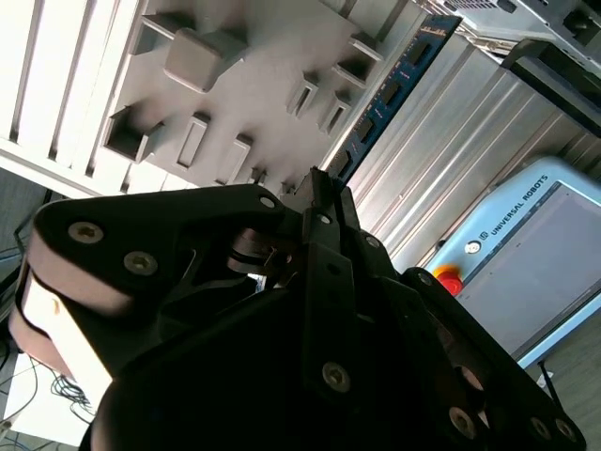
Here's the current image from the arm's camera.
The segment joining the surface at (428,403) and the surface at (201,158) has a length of 0.361 m.
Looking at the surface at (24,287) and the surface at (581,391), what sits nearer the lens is the surface at (24,287).
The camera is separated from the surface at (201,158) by 0.391 m.
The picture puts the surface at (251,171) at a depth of 0.398 m.
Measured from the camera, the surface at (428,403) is 0.069 m away.
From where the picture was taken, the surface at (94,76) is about 0.356 m away.
